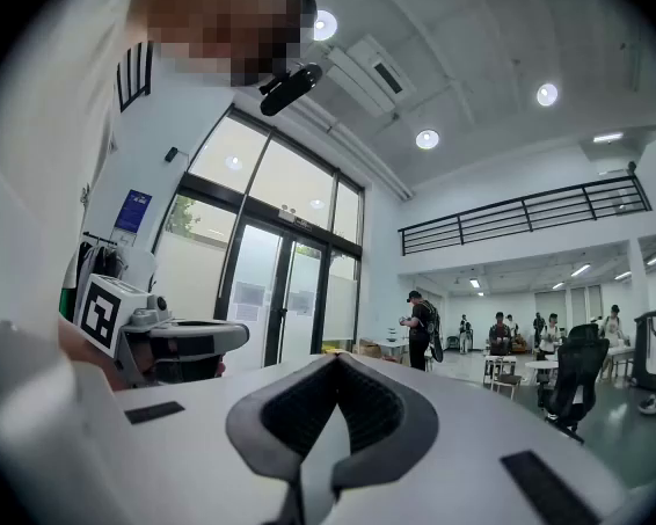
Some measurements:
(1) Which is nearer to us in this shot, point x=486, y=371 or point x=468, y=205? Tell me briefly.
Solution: Between point x=486, y=371 and point x=468, y=205, the one more in the foreground is point x=486, y=371.
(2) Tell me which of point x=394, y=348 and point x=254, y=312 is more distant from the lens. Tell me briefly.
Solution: Ranking point x=394, y=348 and point x=254, y=312 by depth, the farther comes out as point x=394, y=348.
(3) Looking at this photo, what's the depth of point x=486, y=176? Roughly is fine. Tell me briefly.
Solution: The z-distance from the camera to point x=486, y=176 is 10 ft.
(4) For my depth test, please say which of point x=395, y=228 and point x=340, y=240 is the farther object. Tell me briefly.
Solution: Looking at point x=395, y=228 and point x=340, y=240, the one further back is point x=395, y=228.
